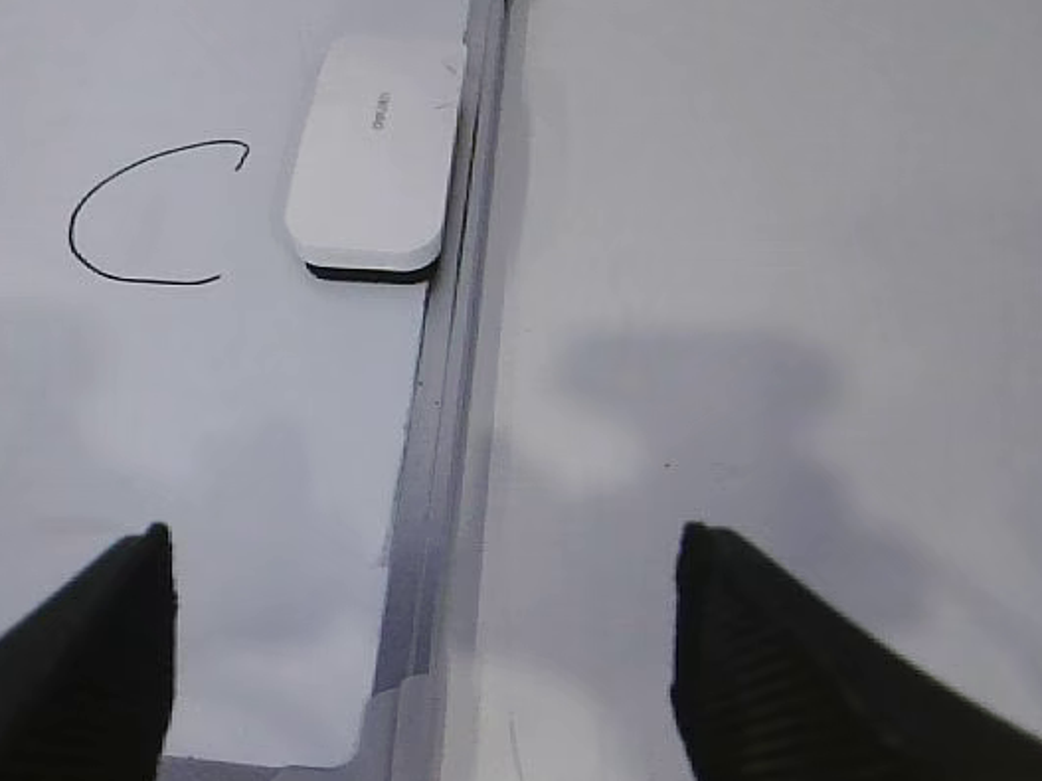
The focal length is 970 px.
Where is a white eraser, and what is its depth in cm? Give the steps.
Pixel: (366, 214)
Edges: (301, 148), (452, 167)
Size in the image = √((452 − 301)² + (167 − 148)²) = 152 px
Real size ≈ 6.1 cm
Depth = focal length × real size ÷ size in the image = 970 × 6.1 ÷ 152 = 38.9 cm
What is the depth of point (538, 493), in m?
0.347
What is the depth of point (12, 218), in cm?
41.3
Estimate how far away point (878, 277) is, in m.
0.392
